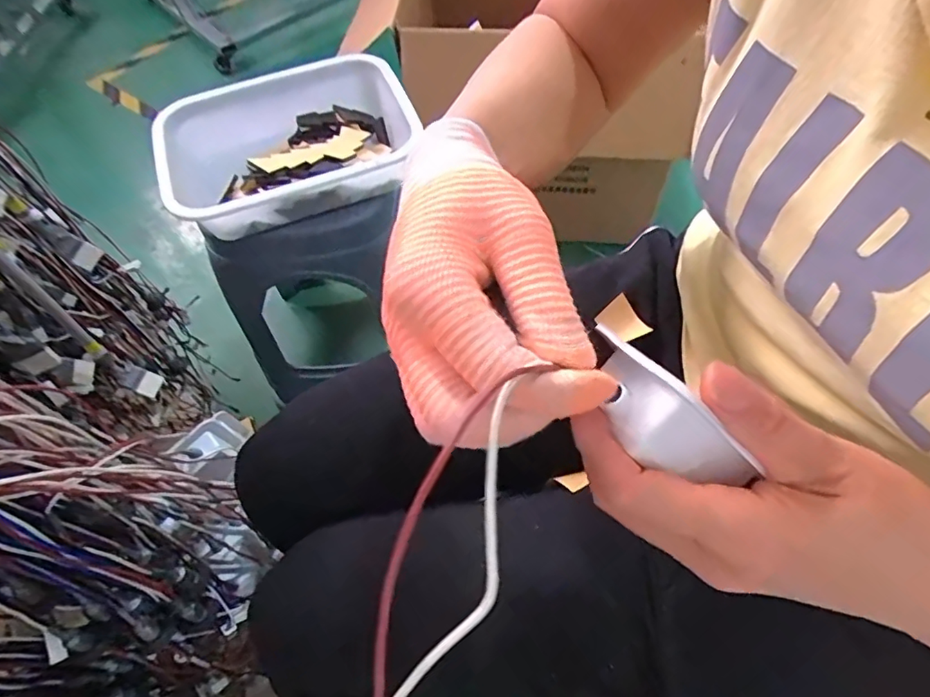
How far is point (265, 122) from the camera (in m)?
0.687
